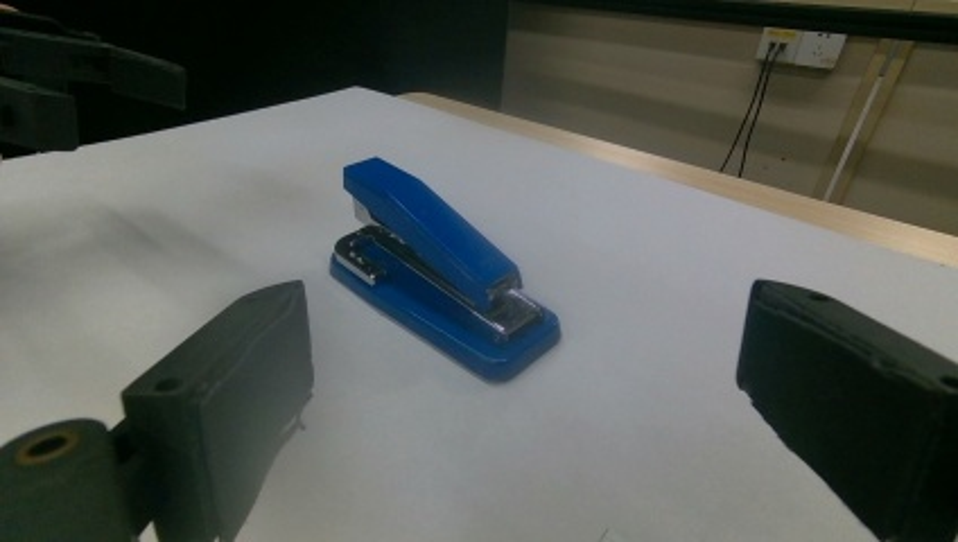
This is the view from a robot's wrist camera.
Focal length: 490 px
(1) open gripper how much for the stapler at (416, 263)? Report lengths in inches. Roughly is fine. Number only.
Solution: 2
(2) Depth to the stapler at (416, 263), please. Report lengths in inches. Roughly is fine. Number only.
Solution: 10
